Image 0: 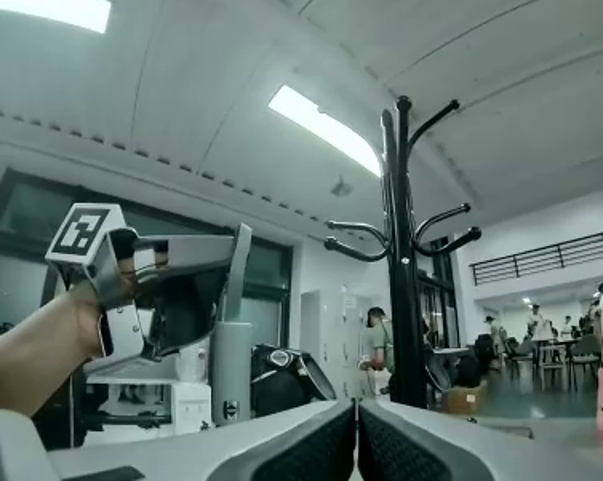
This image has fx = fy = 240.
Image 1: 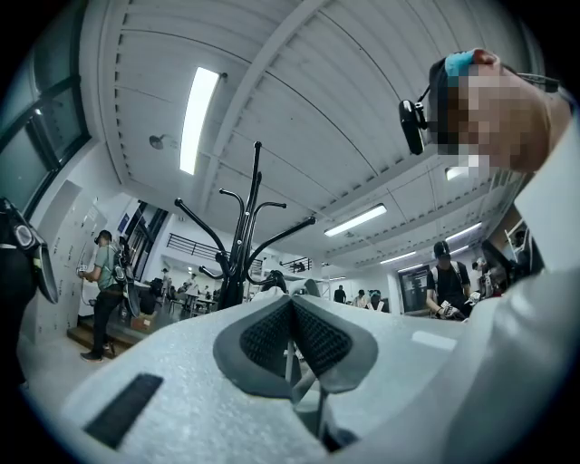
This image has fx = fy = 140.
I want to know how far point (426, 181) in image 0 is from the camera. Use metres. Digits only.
2.33
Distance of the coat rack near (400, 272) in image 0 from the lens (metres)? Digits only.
0.37
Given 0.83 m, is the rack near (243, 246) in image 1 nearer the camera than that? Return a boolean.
true
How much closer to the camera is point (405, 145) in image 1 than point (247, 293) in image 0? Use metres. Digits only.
1.70
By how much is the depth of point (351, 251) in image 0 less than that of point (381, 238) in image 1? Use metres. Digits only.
2.83
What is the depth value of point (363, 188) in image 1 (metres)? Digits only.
1.92
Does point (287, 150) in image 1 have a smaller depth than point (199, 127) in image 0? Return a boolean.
true
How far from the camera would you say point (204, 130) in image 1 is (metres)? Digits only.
1.24
